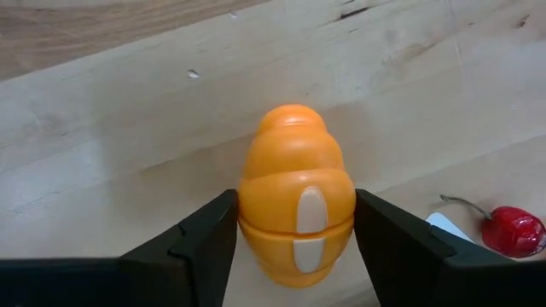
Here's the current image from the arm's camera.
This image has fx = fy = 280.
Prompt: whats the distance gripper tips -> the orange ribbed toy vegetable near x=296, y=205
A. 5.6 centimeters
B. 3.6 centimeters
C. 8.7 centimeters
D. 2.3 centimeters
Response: D

